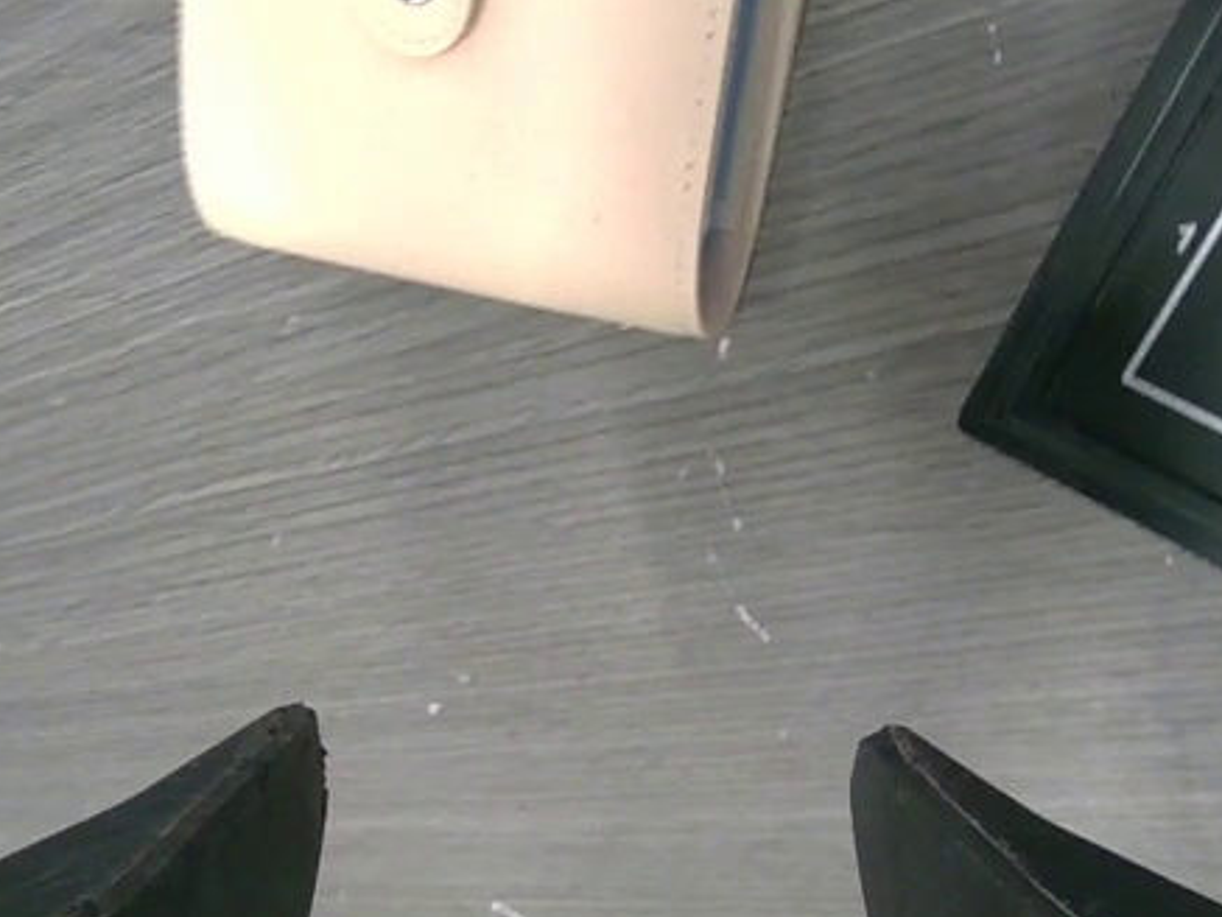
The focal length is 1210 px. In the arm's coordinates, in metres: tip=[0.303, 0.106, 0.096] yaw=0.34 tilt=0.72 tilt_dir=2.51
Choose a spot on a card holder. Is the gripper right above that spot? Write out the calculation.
Card holder: pixel (485, 96)
Going straight down, the gripper lands at: (796, 575)
Error right in the picture ~ -0.048 m
Error up in the picture ~ 0.080 m
Picture right, in the arm's axes = (cos(yaw), sin(yaw)) = (cos(0.34), sin(0.34)) = (0.943, 0.333)
Picture up, in the arm's axes = (-sin(yaw), cos(yaw)) = (-0.333, 0.943)
Move = error right * picture right + error up * picture up = -0.048 * (0.943, 0.333) + 0.080 * (-0.333, 0.943) = (-0.072, 0.059) m
Target = tip + move = (0.303, 0.106) + (-0.072, 0.059) = (0.231, 0.165) m
Length of the move = sqrt((-0.072)**2 + 0.059**2) = 0.093 m
Lined up (within 0.02 m)? 0.093 >= 0.02, so no
